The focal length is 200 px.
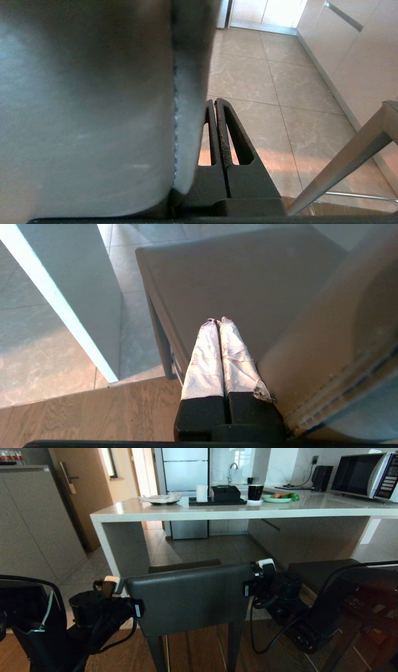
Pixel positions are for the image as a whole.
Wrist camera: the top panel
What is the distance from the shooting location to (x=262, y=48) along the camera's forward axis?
1884 millimetres

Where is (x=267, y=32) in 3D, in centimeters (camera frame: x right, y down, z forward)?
(71.3, -86.6, 215.4)

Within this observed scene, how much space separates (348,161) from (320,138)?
0.664m

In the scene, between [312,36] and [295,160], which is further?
[312,36]

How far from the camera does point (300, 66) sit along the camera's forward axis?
170.8 centimetres

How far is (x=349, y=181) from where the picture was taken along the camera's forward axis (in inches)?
37.24

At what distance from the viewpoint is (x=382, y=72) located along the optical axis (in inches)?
41.33

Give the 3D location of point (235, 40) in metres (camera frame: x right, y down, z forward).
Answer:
(0.330, -0.711, 1.953)

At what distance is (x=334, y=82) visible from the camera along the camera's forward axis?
4.858ft

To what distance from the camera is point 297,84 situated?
4.962ft

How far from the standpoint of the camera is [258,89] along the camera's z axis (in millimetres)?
1424

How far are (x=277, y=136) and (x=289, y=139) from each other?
7.0cm

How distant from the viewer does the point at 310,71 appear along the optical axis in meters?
1.671

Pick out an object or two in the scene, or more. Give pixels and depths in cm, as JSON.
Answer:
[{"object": "slanted metal leg", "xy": [341, 168], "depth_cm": 56.7}]

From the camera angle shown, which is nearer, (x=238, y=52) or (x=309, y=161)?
(x=309, y=161)

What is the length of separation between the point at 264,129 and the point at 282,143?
0.128 metres

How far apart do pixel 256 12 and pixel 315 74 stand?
2.956 ft

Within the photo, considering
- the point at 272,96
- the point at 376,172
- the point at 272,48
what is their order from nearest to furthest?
the point at 376,172 → the point at 272,96 → the point at 272,48
